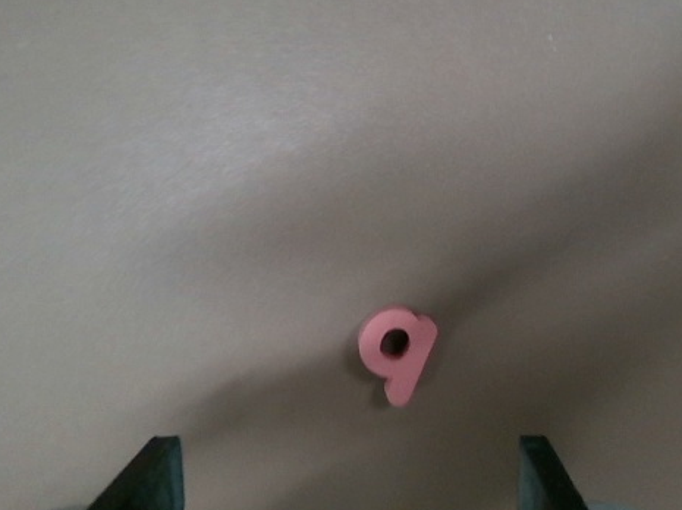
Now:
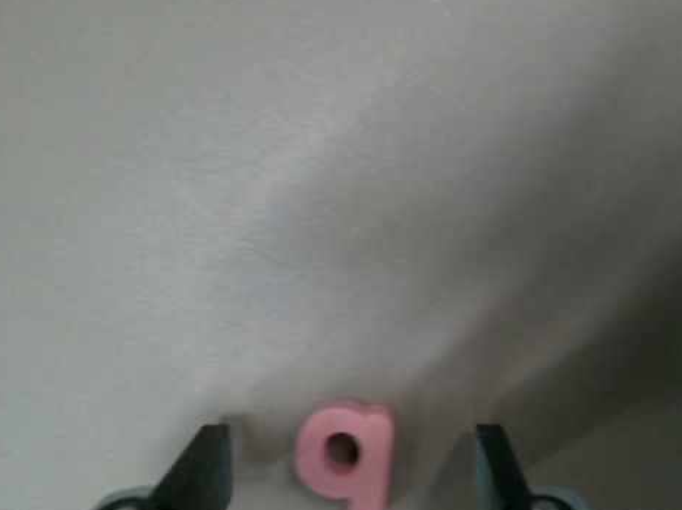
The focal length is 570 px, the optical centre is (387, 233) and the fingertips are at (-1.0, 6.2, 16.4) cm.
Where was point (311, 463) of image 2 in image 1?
[370, 346]
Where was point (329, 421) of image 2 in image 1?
[392, 319]
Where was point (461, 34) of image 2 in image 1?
[558, 68]
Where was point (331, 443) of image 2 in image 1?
[389, 335]
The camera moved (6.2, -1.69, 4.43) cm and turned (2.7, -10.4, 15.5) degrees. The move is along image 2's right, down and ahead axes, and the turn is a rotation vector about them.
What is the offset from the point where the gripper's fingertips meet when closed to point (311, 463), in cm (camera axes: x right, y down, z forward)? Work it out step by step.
Match in image 1: (370, 346)
Lens distortion: small
Without the rotation = (370, 346) rotated by (-2.7, 10.4, -15.5) degrees = (509, 362)
Shift in x = 509 − 311 = 198 px
Pixels from centre = 509 − 387 = 122 px
Depth = (focal length × move right − pixels from centre × move ahead) ÷ shift = (570 × 6.2 − 122 × 4.43) ÷ 198 = (3534 − 540.46) ÷ 198 = 2993.54 ÷ 198 = 15.1 cm
Right of the camera = (x − centre x) × depth ÷ focal length = (311 − 387) × 15.1 ÷ 570 = -2.0 cm
Down from the camera = (y − centre y) × depth ÷ focal length = (463 − 233) × 15.1 ÷ 570 = 6.1 cm
From the fingertips = (right, down, depth) − fingertips = (-2.0, 6.1, 15.1) − (-1.0, 6.2, 16.4) = (-1.0, -0.1, -1.3) cm
Between the fingers? yes
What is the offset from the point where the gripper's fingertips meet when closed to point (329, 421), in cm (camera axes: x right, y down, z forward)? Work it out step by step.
Match in image 1: (392, 319)
Lens distortion: small
Without the rotation = (392, 319) rotated by (-2.7, 10.4, -15.5) degrees = (523, 330)
Shift in x = 523 − 329 = 194 px
Pixels from centre = 523 − 387 = 136 px
Depth = (focal length × move right − pixels from centre × move ahead) ÷ shift = (570 × 6.2 − 136 × 4.43) ÷ 194 = (3534 − 602.48) ÷ 194 = 2931.52 ÷ 194 = 15.1 cm
Right of the camera = (x − centre x) × depth ÷ focal length = (329 − 387) × 15.1 ÷ 570 = -1.5 cm
Down from the camera = (y − centre y) × depth ÷ focal length = (421 − 233) × 15.1 ÷ 570 = 5.0 cm
From the fingertips = (right, down, depth) − fingertips = (-1.5, 5.0, 15.1) − (-1.0, 6.2, 16.4) = (-0.5, -1.2, -1.3) cm
Between the fingers? maybe
